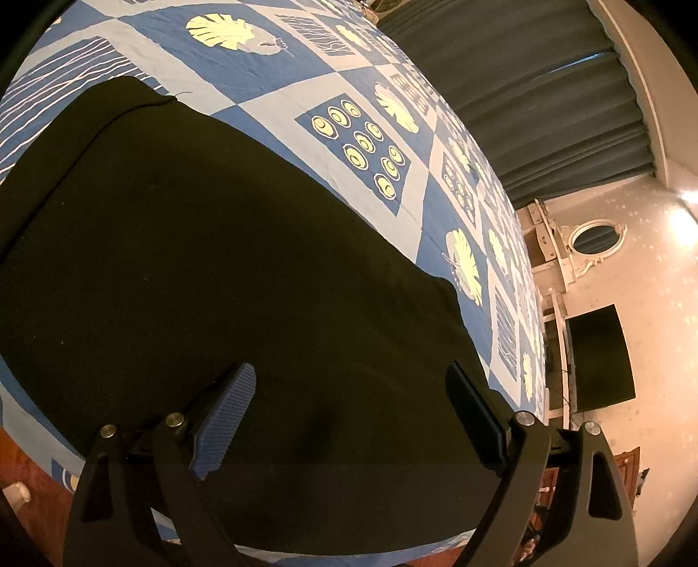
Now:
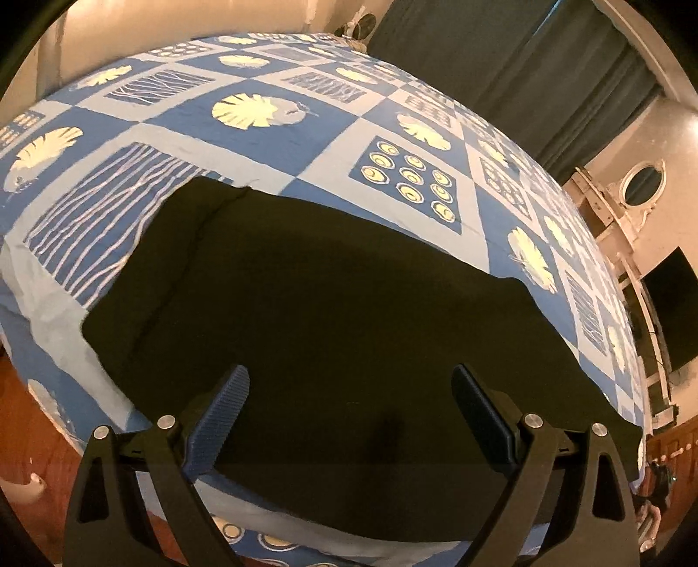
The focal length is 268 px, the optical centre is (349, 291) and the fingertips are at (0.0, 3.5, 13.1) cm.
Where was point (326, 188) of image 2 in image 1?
[265, 124]
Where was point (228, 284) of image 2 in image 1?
[105, 195]
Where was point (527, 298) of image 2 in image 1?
[453, 303]
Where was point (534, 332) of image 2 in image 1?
[451, 339]
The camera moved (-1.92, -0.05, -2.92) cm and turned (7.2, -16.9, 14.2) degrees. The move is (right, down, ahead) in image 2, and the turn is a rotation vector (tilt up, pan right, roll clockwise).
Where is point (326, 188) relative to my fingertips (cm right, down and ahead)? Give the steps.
Match in image 1: (265, 124)
Lens distortion: too large to triangulate
Estimated depth ≈ 24.6 cm
Right of the camera ≈ -2.2 cm
Down from the camera ≈ -10.0 cm
Offset = (right, down, depth) - fingertips = (-2.2, -10.0, 24.6) - (0.0, 3.5, 13.1) = (-2.2, -13.5, 11.5) cm
Between the fingers? no
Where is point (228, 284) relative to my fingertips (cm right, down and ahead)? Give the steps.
Match in image 1: (105, 195)
Lens distortion: too large to triangulate
Estimated depth ≈ 13.0 cm
Right of the camera ≈ -6.4 cm
Down from the camera ≈ -0.4 cm
Offset = (right, down, depth) - fingertips = (-6.4, -0.4, 13.0) - (0.0, 3.5, 13.1) = (-6.4, -3.9, -0.1) cm
Between the fingers? no
